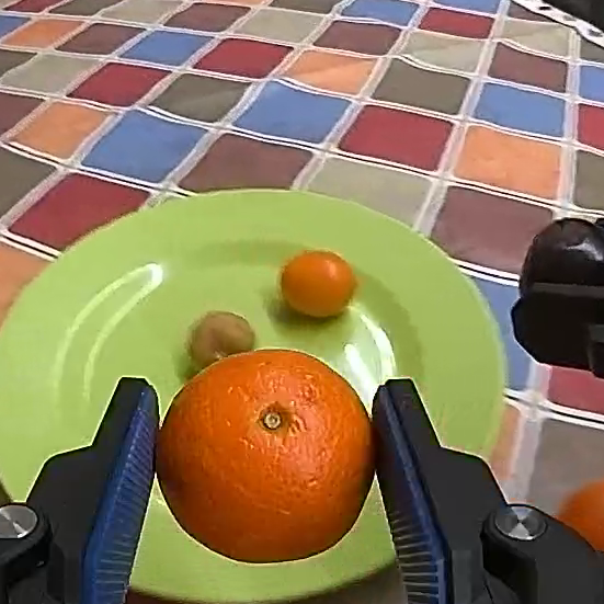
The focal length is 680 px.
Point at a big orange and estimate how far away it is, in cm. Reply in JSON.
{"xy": [268, 454], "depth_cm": 10.4}
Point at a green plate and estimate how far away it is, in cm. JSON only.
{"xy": [98, 326], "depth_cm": 30.7}
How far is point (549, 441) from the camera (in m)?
0.253
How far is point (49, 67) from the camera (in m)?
0.568
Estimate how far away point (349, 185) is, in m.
0.402
